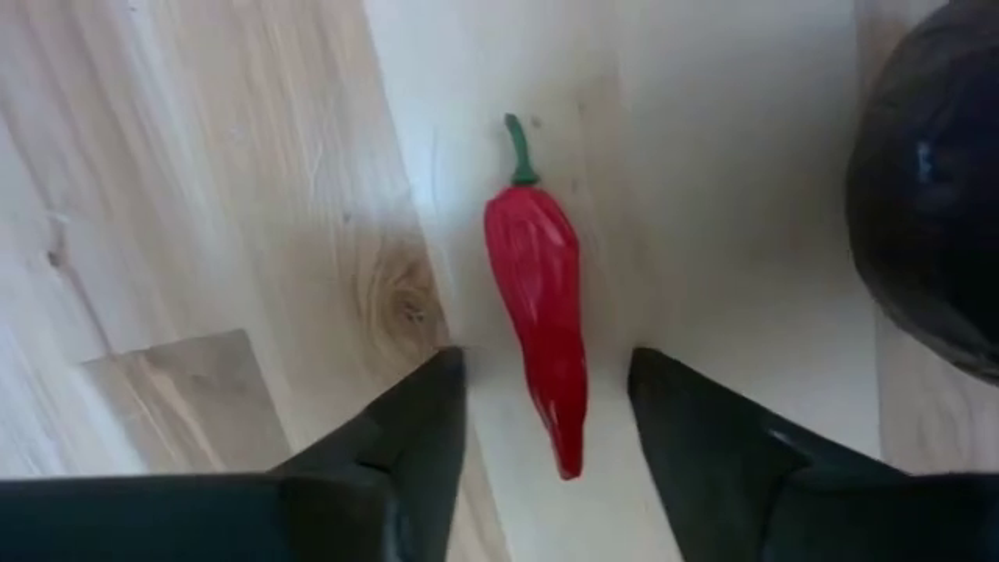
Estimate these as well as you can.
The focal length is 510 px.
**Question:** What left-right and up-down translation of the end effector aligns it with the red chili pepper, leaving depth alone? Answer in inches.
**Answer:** 0.2 inches to the left, 0.7 inches up

